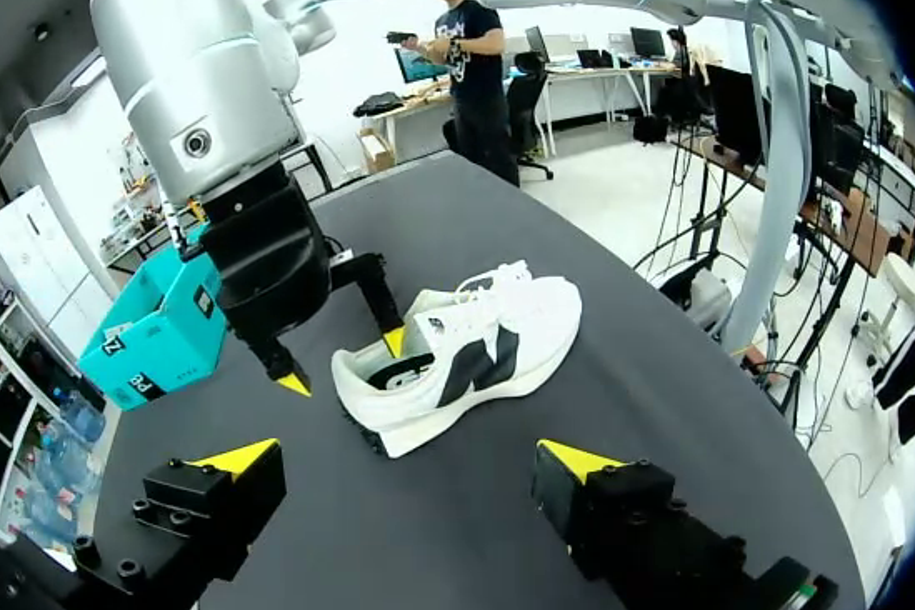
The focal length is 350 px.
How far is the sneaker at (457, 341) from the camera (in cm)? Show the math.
Real size ≈ 12.2 cm
Endpoints: (433, 292), (486, 400)
Size in pixels = √((486 - 433)² + (400 - 292)²) = 120 px
Depth = focal length × real size / size in pixels = 350 × 12.2 / 120 = 35.6 cm
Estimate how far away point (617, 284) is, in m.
0.429
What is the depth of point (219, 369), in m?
0.554
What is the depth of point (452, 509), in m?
0.287
